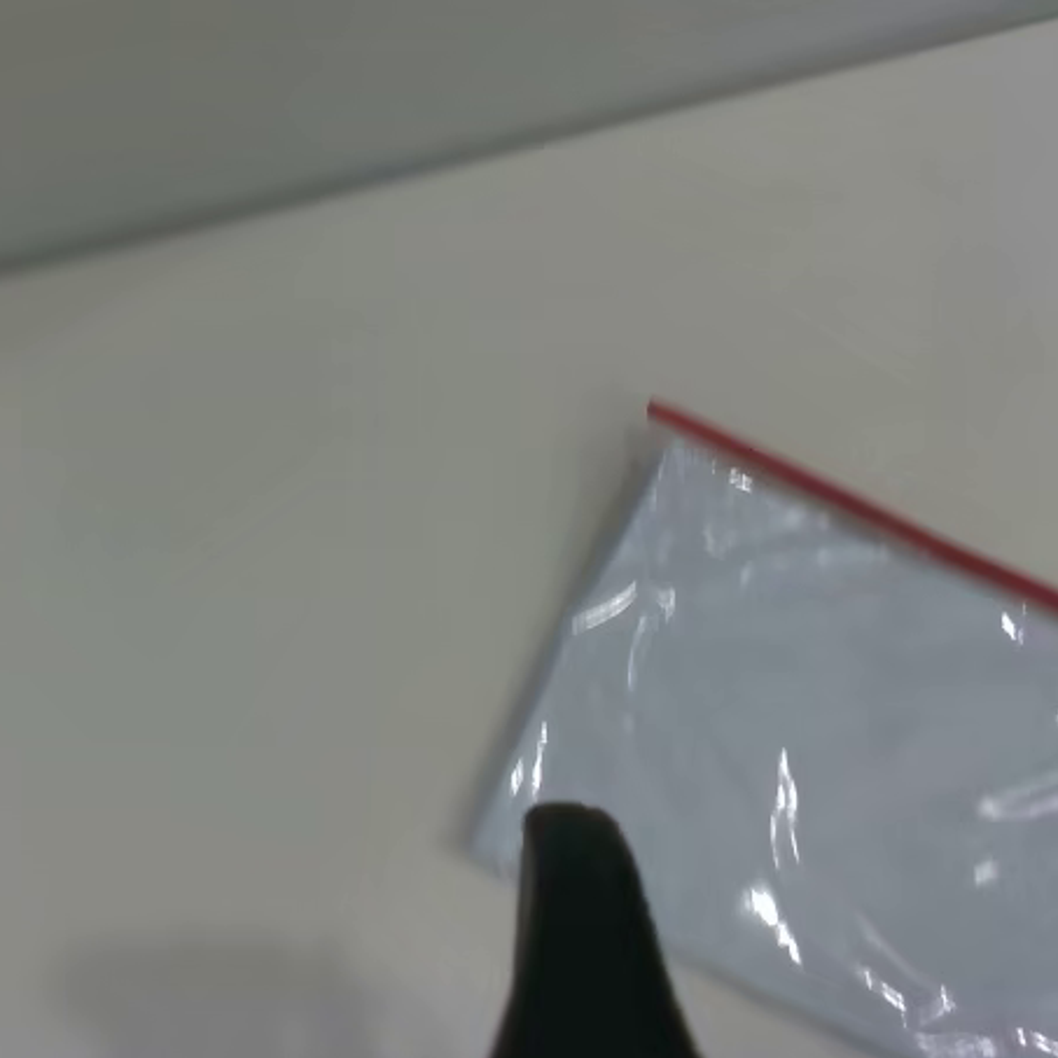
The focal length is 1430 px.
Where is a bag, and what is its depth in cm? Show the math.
Pixel: (813, 701)
Opposite edges: (752, 988), (959, 546)
Apparent size = sqrt((959 - 752)**2 + (988 - 546)**2) = 488 px
Actual size ~ 23.1 cm
Depth = focal length * actual size / apparent size = 1430 * 23.1 / 488 = 67.7 cm
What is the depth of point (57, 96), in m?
0.600
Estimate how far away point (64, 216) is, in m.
0.682
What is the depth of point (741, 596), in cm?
66.8
